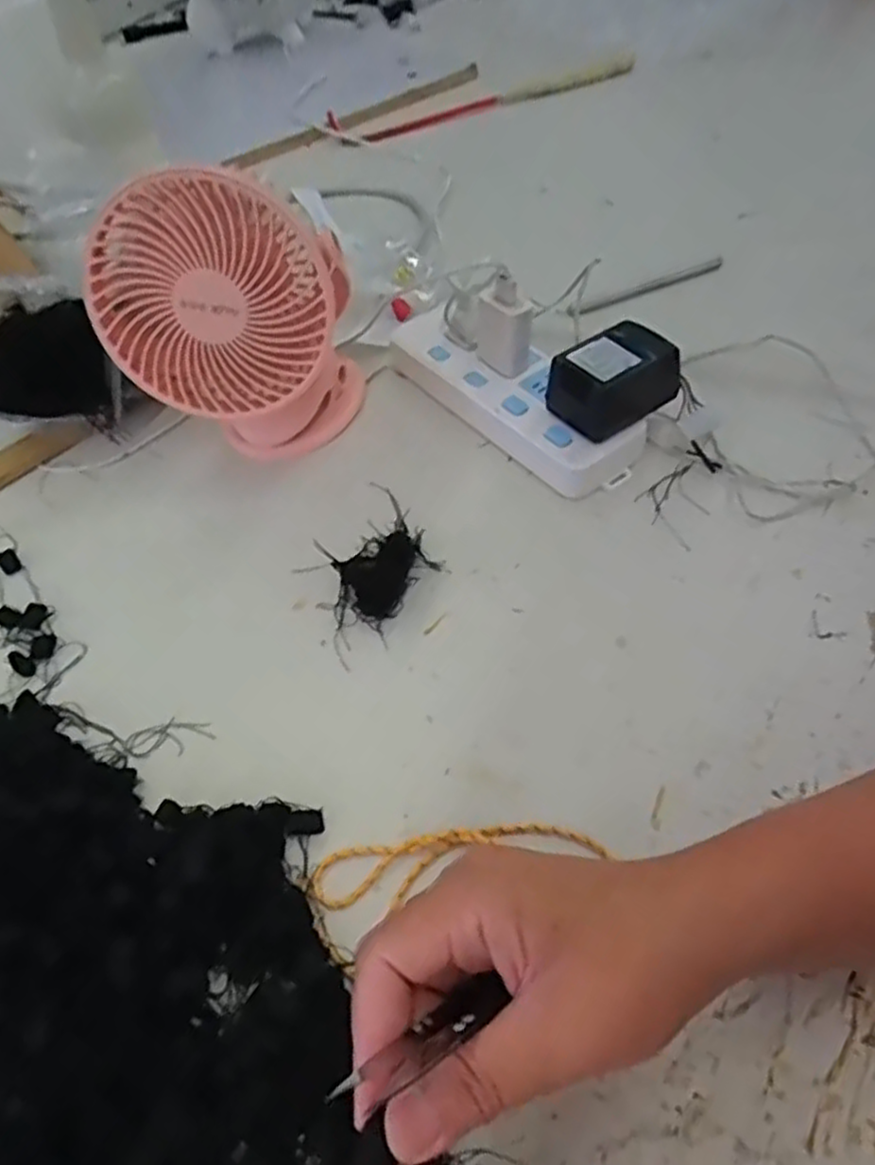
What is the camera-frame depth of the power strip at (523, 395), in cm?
52.9
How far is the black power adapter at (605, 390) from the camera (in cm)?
46.6
